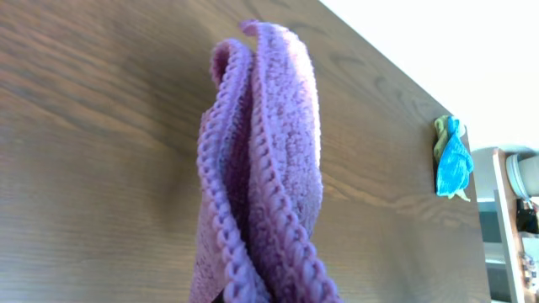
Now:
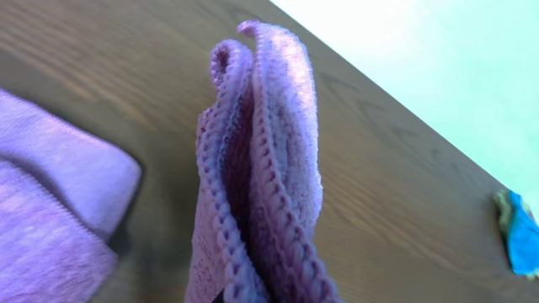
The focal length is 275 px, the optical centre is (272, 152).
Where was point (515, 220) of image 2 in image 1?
[448, 146]
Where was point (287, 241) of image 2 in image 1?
on the gripper
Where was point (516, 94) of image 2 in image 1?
[472, 12]
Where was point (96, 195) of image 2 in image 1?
out of view
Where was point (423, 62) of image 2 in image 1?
out of view
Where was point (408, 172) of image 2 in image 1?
[345, 107]
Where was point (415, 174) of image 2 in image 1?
[352, 109]
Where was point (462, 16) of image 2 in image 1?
out of view
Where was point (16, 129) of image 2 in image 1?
out of view
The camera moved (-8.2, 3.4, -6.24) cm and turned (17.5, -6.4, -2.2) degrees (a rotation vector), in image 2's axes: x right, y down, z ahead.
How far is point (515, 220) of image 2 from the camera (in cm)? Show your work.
In image 1: (448, 146)
Lens distortion: small
Without the rotation = (448, 146) rotated by (-17.5, 6.4, 2.2) degrees = (503, 244)
Disparity in y = 244 - 220 = 24 px
Pixels from centre = 244 - 152 = 92 px
Depth = (focal length · move down - pixels from centre · move ahead) / disparity = (275 · 3.4 - 92 · (-6.24)) / 24 = (935 - (-574.08)) / 24 = 1509.08 / 24 = 62.9 cm
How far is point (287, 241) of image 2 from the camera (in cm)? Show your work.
In image 1: it moves with the camera, so can't triangulate
Depth by eye ≈ 6.7 cm
